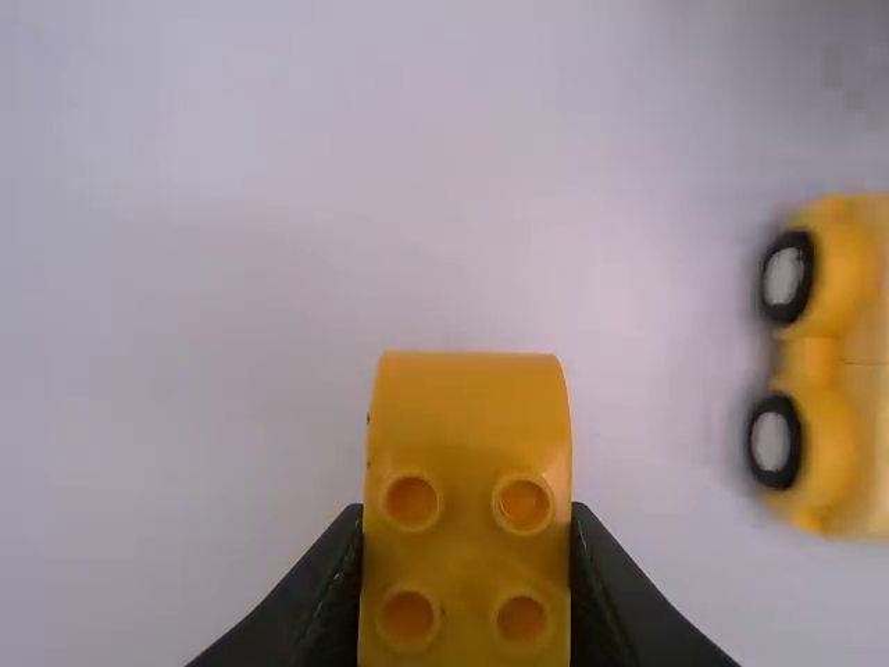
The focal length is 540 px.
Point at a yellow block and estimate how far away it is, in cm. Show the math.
Position in the image: (467, 485)
Opposite edges: (364, 509), (569, 511)
Size in pixels = √((569 - 364)² + (511 - 509)²) = 205 px
Real size ≈ 3.2 cm
Depth = focal length · real size / size in pixels = 540 · 3.2 / 205 = 8.4 cm
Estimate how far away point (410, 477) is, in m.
0.085
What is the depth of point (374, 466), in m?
0.087
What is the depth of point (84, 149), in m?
0.196
